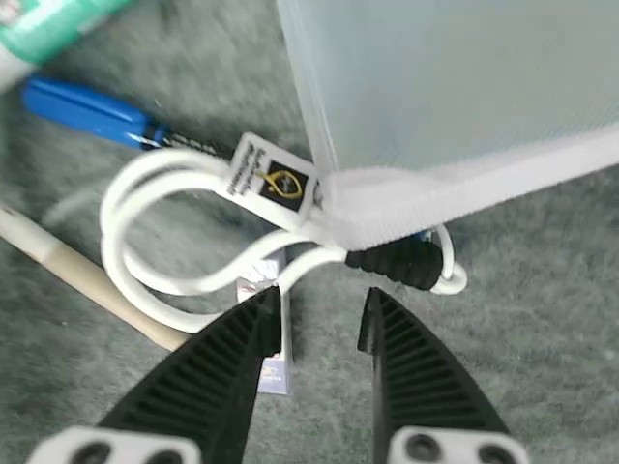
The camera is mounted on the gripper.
the depth at the spot at pixel column 604, row 362? Reply in plain English.
Answer:
From the viewpoint of this photo, the spot at pixel column 604, row 362 is 17.1 cm away.
what is the distance from camera to the spot at pixel column 106, row 275 minus the distance to the spot at pixel column 242, row 146
Reply in plain English.
Answer:
The front-to-back separation from the spot at pixel column 242, row 146 back to the spot at pixel column 106, row 275 is 2.3 cm.
Give the 3D distance separating the spot at pixel column 242, row 146 and the spot at pixel column 390, row 350. Reply in plain English.
Answer:
The 3D distance between the spot at pixel column 242, row 146 and the spot at pixel column 390, row 350 comes to 7.9 cm.
Figure out whether the spot at pixel column 281, row 139 or the spot at pixel column 390, row 350 is nearer the camera. Reply in plain English.
Answer:
Between the spot at pixel column 390, row 350 and the spot at pixel column 281, row 139, the one closer to the camera is the spot at pixel column 390, row 350.
Along the viewing direction, how far away is the spot at pixel column 233, row 394? Reply in plain English.
Answer:
The spot at pixel column 233, row 394 lies at roughly 9.0 cm from the camera.
Estimate depth: the spot at pixel column 119, row 147. Reply in plain English.
Answer:
The spot at pixel column 119, row 147 is at a depth of 15.4 cm.
